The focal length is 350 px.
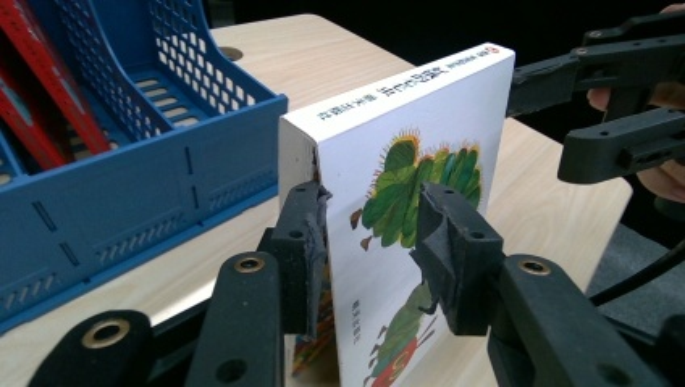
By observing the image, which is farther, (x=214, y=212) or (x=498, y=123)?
(x=214, y=212)

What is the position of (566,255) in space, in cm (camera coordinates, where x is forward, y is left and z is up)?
(32.9, -21.2, -5.9)

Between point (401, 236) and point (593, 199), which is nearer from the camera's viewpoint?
point (401, 236)

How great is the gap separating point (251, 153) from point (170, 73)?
214 millimetres

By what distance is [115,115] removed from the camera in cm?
33.6

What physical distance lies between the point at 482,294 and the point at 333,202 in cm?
4.3

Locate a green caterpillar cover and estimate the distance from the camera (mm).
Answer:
(404, 162), 114 mm

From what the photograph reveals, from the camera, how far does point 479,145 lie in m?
0.175

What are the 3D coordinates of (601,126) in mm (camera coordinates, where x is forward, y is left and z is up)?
(139, -104, 27)

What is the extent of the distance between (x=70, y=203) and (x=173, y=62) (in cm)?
24.9

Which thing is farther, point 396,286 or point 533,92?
point 533,92

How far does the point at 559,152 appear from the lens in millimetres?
456

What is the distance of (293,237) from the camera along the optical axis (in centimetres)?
7.0

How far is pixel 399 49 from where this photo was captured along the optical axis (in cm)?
145.9

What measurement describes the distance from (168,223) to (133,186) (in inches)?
1.89

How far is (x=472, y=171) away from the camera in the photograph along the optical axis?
0.182 metres

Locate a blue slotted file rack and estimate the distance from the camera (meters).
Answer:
(121, 200), 0.217 meters

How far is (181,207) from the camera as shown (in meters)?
0.257

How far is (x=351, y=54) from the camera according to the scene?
0.568 m
